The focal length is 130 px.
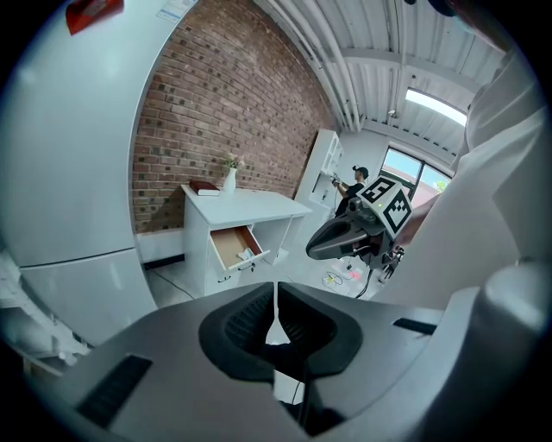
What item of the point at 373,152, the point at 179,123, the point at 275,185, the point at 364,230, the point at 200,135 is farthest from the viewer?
the point at 373,152

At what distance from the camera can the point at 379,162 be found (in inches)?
97.32

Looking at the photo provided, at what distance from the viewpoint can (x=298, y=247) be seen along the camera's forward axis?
2294mm

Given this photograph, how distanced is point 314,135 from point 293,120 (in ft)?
2.305

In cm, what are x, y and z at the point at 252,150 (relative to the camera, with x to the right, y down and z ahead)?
(-24.2, -74.9, 131.3)

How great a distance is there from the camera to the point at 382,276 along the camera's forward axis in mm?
2085

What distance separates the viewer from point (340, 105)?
1928mm

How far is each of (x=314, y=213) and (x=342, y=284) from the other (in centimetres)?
123.7

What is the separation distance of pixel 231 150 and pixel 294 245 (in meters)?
1.788

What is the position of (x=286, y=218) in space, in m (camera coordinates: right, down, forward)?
(0.132, -0.009, 1.415)

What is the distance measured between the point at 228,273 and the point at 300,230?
6.272 feet

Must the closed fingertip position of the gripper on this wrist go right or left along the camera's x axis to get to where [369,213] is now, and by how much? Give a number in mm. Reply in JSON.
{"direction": "right", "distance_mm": 152}

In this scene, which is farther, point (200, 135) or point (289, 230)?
point (289, 230)

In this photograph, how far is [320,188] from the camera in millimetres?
2872

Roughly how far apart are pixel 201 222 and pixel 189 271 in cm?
76.4

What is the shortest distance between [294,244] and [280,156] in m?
1.492

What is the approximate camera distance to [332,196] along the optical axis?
3.123m

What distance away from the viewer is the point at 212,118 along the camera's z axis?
0.851 meters

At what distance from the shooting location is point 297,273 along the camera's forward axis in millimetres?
1662

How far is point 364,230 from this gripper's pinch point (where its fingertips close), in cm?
16.8

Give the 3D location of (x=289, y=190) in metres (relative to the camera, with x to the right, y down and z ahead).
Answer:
(0.261, -0.521, 2.281)

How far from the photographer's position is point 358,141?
103.84 inches

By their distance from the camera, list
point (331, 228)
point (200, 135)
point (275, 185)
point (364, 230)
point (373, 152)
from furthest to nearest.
point (373, 152)
point (275, 185)
point (200, 135)
point (331, 228)
point (364, 230)

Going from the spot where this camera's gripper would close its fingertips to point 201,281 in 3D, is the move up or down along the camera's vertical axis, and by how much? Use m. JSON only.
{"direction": "down", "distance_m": 0.433}

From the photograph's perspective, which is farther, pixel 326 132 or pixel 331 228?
pixel 326 132

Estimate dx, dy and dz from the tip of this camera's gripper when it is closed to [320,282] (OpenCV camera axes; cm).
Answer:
(60.7, 79.6, 149.7)

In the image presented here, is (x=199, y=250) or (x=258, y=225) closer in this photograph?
(x=199, y=250)
